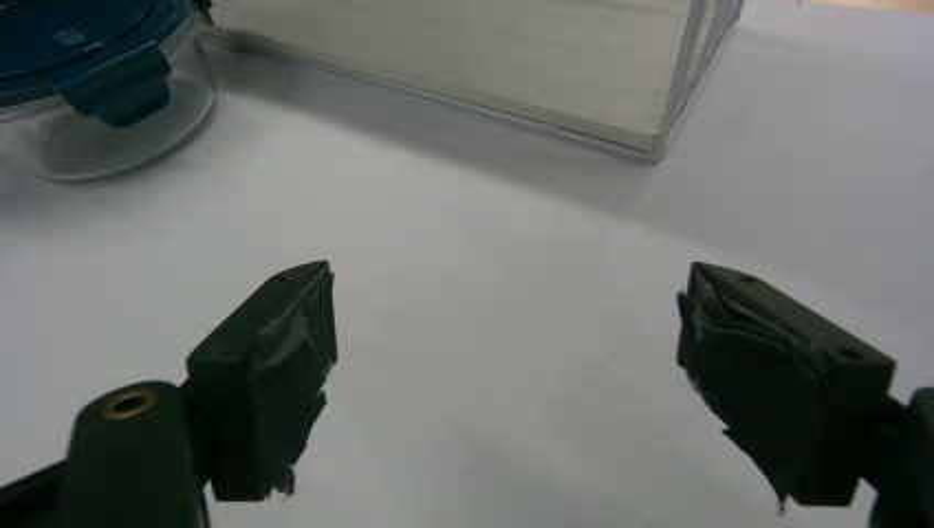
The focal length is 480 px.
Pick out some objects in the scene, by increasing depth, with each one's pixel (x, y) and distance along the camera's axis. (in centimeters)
- glass container with blue lid: [91, 89]; 22.9 cm
- clear acrylic box: [620, 75]; 26.8 cm

